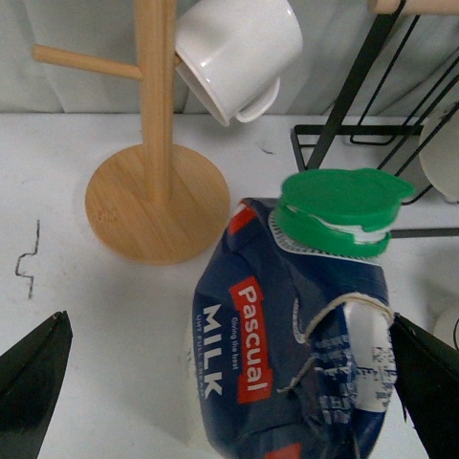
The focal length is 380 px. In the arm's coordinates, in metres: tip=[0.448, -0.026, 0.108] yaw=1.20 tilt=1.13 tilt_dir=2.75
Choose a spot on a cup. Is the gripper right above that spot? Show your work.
Cup: at (235, 45)
Spot straight below the gripper: (193, 383)
Offset right in the picture ≈ 0.019 m
Offset up in the picture ≈ 0.173 m
Picture right, in the arm's axes = (cos(yaw), sin(yaw)) = (cos(1.20), sin(1.20)) = (0.362, 0.932)
Picture up, in the arm's axes = (-sin(yaw), cos(yaw)) = (-0.932, 0.362)
Move = offset right * picture right + offset up * picture up = 0.019 * (0.362, 0.932) + 0.173 * (-0.932, 0.362) = (-0.154, 0.080) m
Target = tip + move = (0.448, -0.026) + (-0.154, 0.080) = (0.294, 0.054) m
Distance to move = sqrt((-0.154)^2 + 0.080^2) = 0.174 m
Lined up (within 0.02 m)? 0.174 >= 0.02, so no
